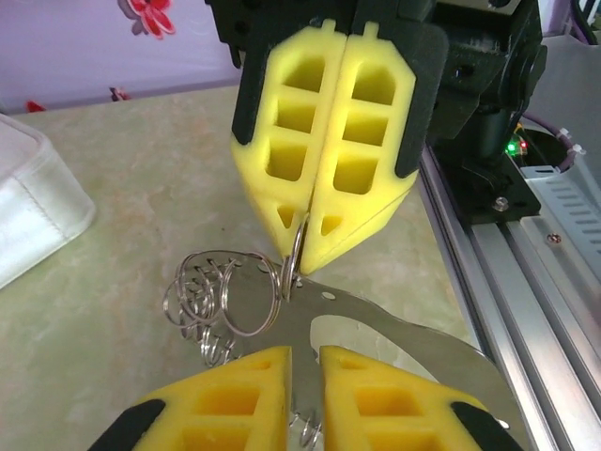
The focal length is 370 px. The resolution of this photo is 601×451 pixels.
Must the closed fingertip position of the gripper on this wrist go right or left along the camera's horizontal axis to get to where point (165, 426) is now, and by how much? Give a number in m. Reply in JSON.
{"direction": "left", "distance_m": 0.022}

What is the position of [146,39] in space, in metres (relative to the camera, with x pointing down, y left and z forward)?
(-0.314, 0.263, 0.621)

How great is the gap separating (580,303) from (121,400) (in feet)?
1.094

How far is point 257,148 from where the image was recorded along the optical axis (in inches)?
3.96

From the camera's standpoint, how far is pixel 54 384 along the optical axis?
27.2 cm

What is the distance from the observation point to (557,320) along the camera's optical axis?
0.843 ft

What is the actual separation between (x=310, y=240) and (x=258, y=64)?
1.98 inches

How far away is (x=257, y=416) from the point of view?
0.198 feet

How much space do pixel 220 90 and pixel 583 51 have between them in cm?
55.7

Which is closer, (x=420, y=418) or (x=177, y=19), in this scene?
(x=420, y=418)

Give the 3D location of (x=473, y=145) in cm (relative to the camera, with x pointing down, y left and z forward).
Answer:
(-7.6, -16.5, 35.0)

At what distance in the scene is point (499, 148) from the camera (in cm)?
35.2

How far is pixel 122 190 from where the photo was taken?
0.442 metres

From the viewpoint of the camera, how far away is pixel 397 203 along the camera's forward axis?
10.2cm

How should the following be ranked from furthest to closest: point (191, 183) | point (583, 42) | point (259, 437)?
point (583, 42) → point (191, 183) → point (259, 437)

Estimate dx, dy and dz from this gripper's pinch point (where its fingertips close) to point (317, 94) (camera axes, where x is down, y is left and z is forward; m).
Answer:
(-0.065, -0.004, 0.004)

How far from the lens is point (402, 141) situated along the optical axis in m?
0.097

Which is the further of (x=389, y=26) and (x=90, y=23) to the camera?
(x=90, y=23)

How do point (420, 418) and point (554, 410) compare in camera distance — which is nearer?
point (420, 418)

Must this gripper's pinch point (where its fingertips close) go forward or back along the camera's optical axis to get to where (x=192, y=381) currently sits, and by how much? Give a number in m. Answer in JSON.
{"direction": "back", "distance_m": 0.024}

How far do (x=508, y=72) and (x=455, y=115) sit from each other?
19.0 centimetres

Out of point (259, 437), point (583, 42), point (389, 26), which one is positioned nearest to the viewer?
point (259, 437)

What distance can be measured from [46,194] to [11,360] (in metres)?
0.149

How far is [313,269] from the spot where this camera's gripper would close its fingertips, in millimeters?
19

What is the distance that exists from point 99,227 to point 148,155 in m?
0.136

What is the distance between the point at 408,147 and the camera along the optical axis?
0.097 meters

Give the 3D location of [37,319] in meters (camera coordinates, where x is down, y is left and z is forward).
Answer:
(0.082, 0.229, 0.317)
